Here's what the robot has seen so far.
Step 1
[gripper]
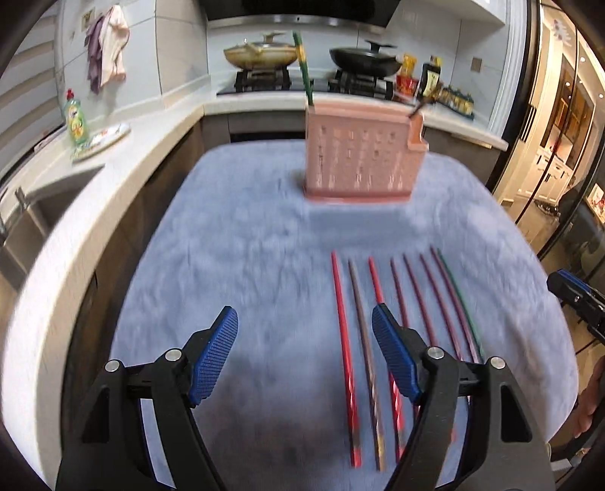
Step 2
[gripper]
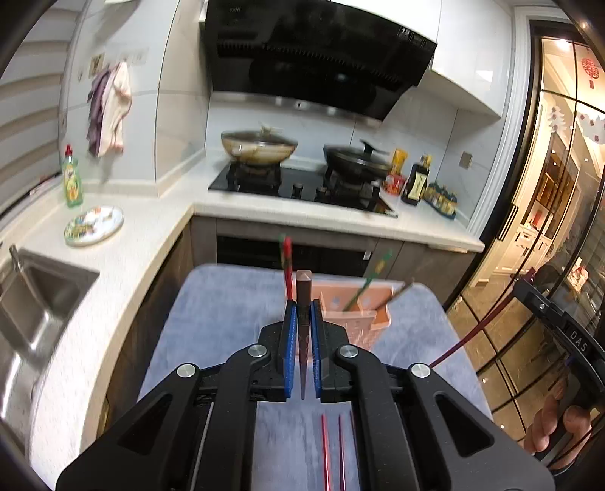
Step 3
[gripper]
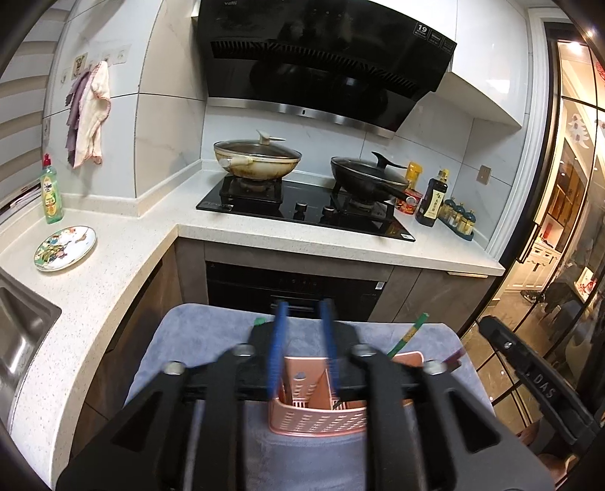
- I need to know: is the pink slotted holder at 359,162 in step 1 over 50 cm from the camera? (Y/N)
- N
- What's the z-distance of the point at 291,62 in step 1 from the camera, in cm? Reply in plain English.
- Around 71.2 cm.
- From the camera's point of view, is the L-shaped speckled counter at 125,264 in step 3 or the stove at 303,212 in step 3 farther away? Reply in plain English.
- The more distant is the stove.
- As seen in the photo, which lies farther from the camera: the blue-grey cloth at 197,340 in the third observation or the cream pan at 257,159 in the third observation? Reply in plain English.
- the cream pan
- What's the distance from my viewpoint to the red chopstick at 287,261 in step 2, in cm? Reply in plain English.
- Somewhere near 28.2 cm.
